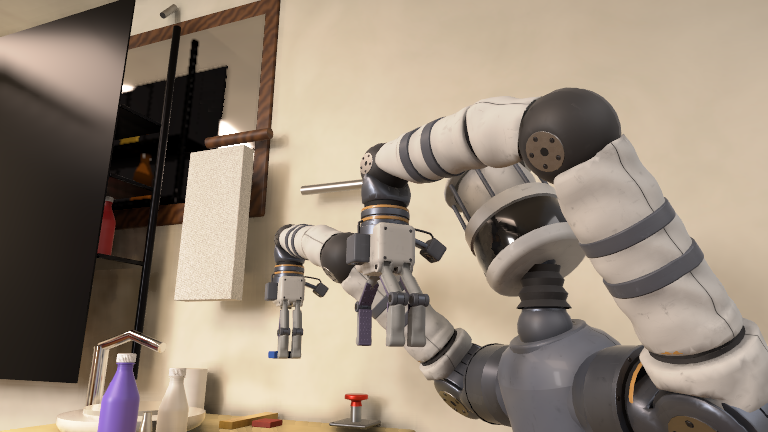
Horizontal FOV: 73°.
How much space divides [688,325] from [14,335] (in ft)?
5.87

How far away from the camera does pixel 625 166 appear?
1.448ft

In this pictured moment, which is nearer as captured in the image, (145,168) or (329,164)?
(329,164)

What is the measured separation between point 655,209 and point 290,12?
1.61 meters

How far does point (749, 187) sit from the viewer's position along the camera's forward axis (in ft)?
3.75

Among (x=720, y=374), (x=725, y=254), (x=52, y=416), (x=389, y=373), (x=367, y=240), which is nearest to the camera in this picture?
(x=720, y=374)

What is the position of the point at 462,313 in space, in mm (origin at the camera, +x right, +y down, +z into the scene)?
(200, 248, 1317)

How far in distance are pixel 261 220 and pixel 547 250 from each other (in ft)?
3.69

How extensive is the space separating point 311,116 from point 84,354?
1.13 metres

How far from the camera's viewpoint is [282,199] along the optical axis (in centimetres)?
160.9

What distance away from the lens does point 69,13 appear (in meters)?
2.23

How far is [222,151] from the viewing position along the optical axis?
1542 millimetres

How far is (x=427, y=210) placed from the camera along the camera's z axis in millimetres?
1418

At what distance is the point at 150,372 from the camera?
164.6 centimetres

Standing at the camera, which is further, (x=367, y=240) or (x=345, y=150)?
(x=345, y=150)

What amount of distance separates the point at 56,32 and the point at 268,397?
4.864 feet

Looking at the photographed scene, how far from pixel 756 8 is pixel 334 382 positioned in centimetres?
139.7

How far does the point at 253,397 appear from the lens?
4.877 feet

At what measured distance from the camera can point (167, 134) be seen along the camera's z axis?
1.79 m

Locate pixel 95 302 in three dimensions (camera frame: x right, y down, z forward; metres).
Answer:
(-1.008, 0.302, 1.808)

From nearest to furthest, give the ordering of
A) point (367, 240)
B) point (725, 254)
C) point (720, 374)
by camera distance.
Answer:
point (720, 374) → point (367, 240) → point (725, 254)

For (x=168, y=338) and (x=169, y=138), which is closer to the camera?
(x=168, y=338)

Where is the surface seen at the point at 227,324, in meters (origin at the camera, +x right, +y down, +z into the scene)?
(-0.478, 0.331, 1.578)
